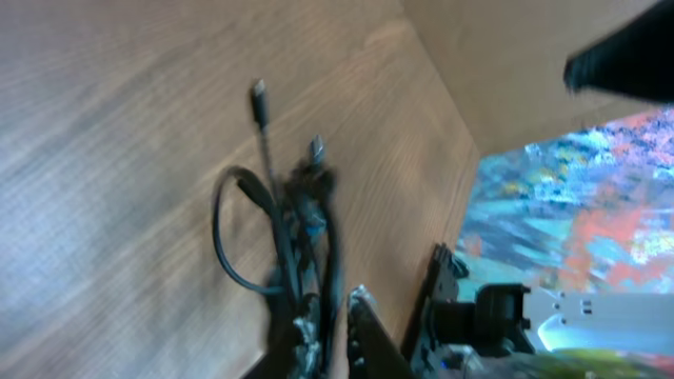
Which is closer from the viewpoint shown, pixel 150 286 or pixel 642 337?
pixel 150 286

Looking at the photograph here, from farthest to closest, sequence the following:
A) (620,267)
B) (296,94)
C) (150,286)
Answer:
1. (620,267)
2. (296,94)
3. (150,286)

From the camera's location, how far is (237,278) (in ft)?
1.142

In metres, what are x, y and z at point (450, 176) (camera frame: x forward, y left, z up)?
(0.762, -0.251, 0.031)

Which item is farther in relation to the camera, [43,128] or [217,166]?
[217,166]

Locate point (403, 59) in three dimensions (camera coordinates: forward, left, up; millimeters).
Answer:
(732, -142, 280)

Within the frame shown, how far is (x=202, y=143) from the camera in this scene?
35.6 cm

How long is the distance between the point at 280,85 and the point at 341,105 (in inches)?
4.66

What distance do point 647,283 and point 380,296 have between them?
0.915m

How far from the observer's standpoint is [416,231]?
610 millimetres

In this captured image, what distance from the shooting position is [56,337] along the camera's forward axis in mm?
241

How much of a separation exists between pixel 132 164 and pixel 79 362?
158 millimetres

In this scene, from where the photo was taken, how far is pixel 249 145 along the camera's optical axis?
0.396 metres

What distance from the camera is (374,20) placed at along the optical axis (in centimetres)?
68.0

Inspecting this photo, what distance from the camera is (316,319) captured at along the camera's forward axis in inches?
3.17

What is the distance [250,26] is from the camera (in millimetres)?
439

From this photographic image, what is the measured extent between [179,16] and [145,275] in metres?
0.275
